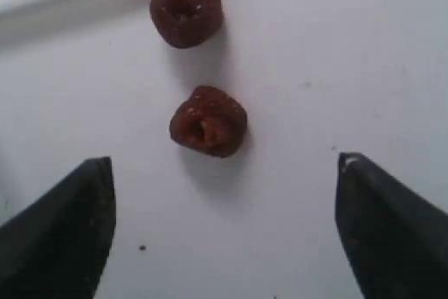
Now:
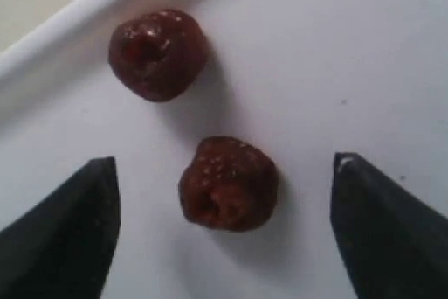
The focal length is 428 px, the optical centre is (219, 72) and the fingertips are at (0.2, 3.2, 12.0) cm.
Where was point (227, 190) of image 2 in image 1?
[214, 121]
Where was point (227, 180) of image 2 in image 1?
[215, 114]
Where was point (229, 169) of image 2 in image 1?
[218, 107]
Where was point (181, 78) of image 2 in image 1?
[202, 34]
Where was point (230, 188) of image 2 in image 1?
[217, 120]
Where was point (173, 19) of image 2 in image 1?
out of view
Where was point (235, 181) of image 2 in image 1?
[220, 117]
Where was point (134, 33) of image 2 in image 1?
out of view
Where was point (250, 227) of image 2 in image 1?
[220, 155]
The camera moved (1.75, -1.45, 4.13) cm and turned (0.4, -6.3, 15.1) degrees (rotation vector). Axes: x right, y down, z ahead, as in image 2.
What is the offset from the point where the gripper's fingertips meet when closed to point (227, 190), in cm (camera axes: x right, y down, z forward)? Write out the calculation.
In image 1: (214, 121)
Lens distortion: small
Without the rotation = (214, 121) rotated by (-0.4, 6.3, -15.1) degrees = (274, 118)
Shift in y = 118 − 190 = -72 px
Pixels from centre = 118 − 72 = 46 px
Depth = (focal length × move down − pixels from centre × move ahead) / shift = (428 × (-1.45) − 46 × 4.13) / (-72) = (-620.6 − 189.98) / (-72) = -810.58 / (-72) = 11.3 cm
Right of the camera = (x − centre x) × depth / focal length = (227 − 219) × 11.3 / 428 = 0.2 cm
Down from the camera = (y − centre y) × depth / focal length = (190 − 72) × 11.3 / 428 = 3.1 cm
Offset = (right, down, depth) − fingertips = (0.2, 3.1, 11.3) − (0.2, 3.2, 12.0) = (0.0, -0.1, -0.7) cm
If I closed now, would that point be between the fingertips? yes
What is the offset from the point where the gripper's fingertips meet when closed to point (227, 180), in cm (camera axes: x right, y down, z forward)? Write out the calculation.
In image 1: (215, 114)
Lens distortion: small
Without the rotation = (215, 114) rotated by (-0.4, 6.3, -15.1) degrees = (273, 111)
Shift in y = 111 − 180 = -69 px
Pixels from centre = 111 − 72 = 39 px
Depth = (focal length × move down − pixels from centre × move ahead) / shift = (428 × (-1.45) − 39 × 4.13) / (-69) = (-620.6 − 161.07) / (-69) = -781.67 / (-69) = 11.3 cm
Right of the camera = (x − centre x) × depth / focal length = (227 − 219) × 11.3 / 428 = 0.2 cm
Down from the camera = (y − centre y) × depth / focal length = (180 − 72) × 11.3 / 428 = 2.9 cm
Offset = (right, down, depth) − fingertips = (0.2, 2.9, 11.3) − (0.2, 3.2, 12.0) = (0.0, -0.3, -0.7) cm
If I closed now, would that point be between the fingertips? yes
